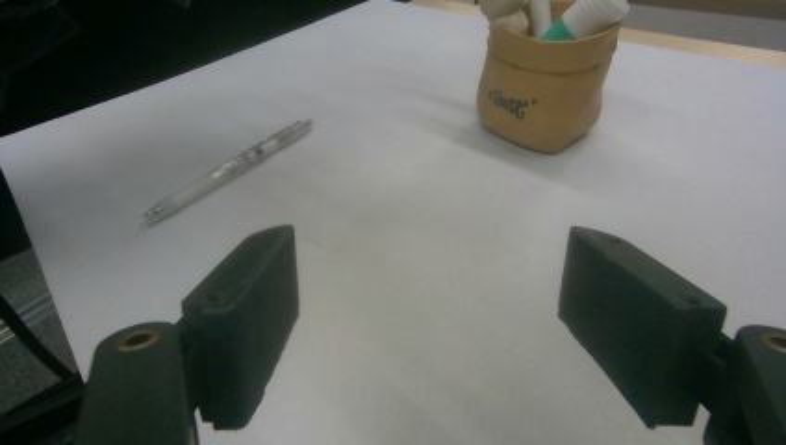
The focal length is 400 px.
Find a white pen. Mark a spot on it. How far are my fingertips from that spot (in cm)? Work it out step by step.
Where the fingertips would meet: at (424, 246), depth ~ 11.2 cm
White pen: at (264, 151), depth ~ 30.9 cm
Ahead = object depth - fingertip depth = 30.9 - 11.2 = 19.7 cm
Right of the fingertips ~ -10.7 cm
Down from the fingertips ~ -6.1 cm
Distance = sqrt(ahead**2 + right**2 + down**2) = sqrt(19.7**2 + (-10.7)**2 + (-6.1)**2) = 23.2 cm
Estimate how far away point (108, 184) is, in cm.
30.9
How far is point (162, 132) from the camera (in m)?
0.361
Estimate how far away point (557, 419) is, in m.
0.154
